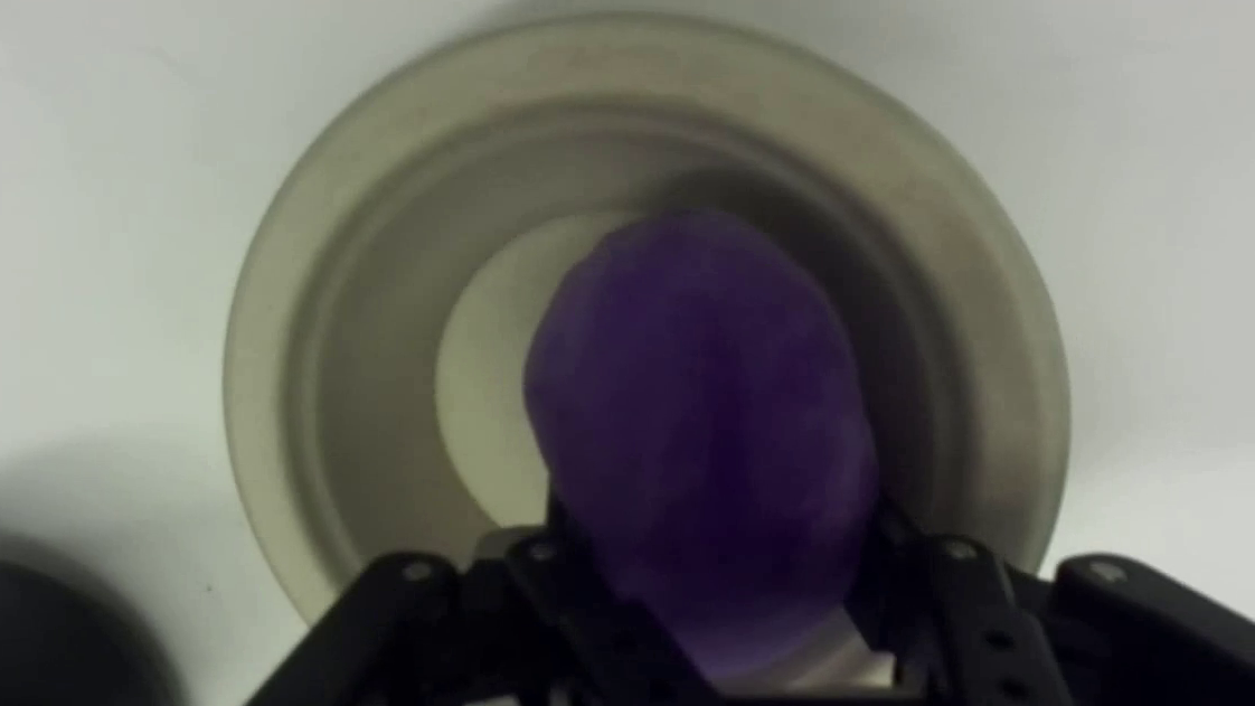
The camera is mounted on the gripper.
**Question:** What does the purple plushie measure across?
**Answer:** 54 millimetres

**Question:** Could you estimate how far the round beige bowl is from the camera?
**Answer:** 138 millimetres

